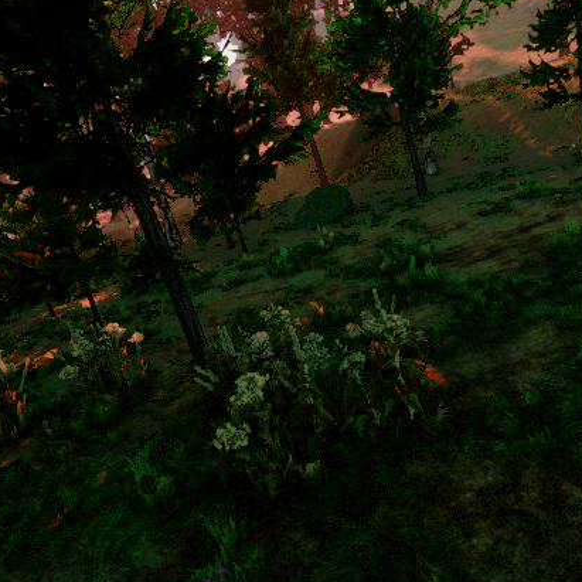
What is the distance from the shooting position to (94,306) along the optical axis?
1010 centimetres

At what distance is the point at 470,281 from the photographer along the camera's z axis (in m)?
7.05

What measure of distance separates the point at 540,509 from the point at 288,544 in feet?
5.18

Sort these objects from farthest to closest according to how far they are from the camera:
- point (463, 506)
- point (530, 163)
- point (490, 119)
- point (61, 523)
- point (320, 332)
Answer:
point (490, 119) > point (530, 163) > point (320, 332) > point (61, 523) > point (463, 506)

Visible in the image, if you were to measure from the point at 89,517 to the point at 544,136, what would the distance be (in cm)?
2453

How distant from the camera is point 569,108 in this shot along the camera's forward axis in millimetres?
21705

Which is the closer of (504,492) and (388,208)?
(504,492)

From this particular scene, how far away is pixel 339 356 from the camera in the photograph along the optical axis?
5.41 m

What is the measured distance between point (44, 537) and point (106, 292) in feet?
48.0

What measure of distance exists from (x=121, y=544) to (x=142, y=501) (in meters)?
0.40

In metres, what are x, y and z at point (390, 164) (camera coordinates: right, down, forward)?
(5.68, -7.30, 25.96)

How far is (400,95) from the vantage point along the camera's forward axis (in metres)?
15.6

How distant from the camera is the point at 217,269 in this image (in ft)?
48.9

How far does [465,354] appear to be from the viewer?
191 inches

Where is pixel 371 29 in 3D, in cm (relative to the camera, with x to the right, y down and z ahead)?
(277, -904, 1539)

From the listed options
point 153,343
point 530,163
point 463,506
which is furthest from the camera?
point 530,163

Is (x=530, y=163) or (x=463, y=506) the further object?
(x=530, y=163)

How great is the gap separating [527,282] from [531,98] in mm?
22515

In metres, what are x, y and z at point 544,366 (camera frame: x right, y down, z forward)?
(2.28, 0.67, 4.17)

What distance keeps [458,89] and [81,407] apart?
114ft

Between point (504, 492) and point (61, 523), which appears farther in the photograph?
point (61, 523)

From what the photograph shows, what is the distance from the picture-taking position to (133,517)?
3.85 m

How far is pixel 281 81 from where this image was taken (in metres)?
25.4
